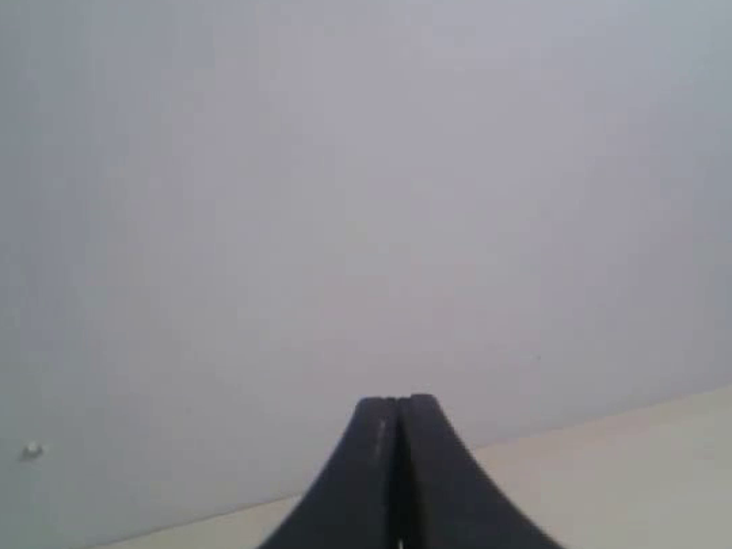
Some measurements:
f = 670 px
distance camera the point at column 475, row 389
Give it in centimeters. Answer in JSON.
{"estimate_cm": 69.3}
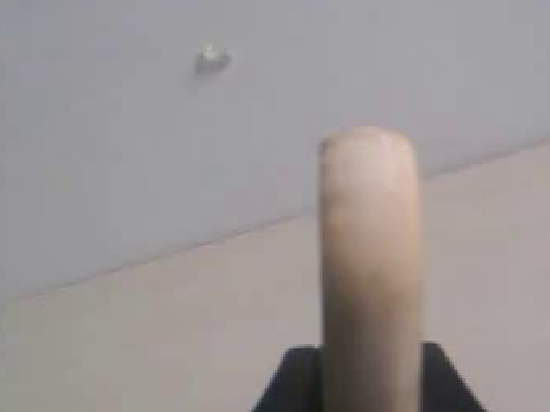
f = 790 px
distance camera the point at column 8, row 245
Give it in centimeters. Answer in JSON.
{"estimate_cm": 63.4}
